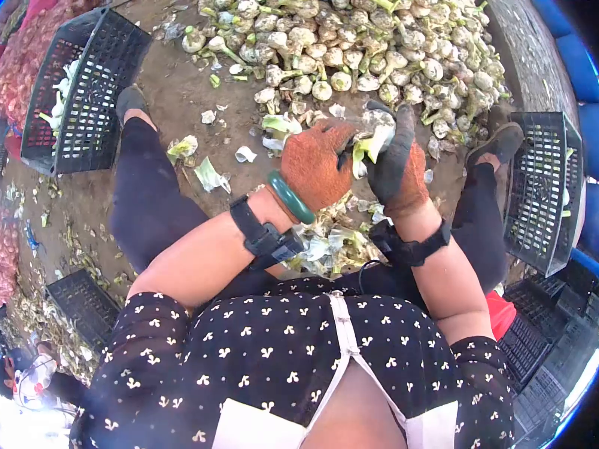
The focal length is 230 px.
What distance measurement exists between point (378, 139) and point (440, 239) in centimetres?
13.5

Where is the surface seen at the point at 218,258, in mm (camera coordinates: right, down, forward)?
(-83, 35, 225)

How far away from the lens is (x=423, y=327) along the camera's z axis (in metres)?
0.188

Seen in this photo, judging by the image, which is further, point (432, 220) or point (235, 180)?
point (235, 180)

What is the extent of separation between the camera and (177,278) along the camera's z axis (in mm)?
215

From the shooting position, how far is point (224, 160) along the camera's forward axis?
1.753 feet

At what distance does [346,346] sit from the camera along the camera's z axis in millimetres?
166

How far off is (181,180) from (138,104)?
0.246 m

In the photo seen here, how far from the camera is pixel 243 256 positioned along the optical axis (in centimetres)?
23.6

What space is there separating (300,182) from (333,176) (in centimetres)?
3.2

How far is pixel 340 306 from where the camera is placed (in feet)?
0.687

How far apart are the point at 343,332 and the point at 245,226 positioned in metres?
0.138

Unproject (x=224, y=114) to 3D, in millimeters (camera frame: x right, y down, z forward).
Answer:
(-183, -275, 505)

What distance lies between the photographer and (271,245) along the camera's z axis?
24.6 cm

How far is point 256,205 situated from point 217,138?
1.253ft

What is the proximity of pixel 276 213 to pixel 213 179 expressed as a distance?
36.3 cm

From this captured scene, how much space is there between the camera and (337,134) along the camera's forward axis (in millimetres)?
205

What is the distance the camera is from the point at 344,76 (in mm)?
460

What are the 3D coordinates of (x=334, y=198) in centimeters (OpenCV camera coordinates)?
(3.6, -2.7, 23.4)

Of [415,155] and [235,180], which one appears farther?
[235,180]
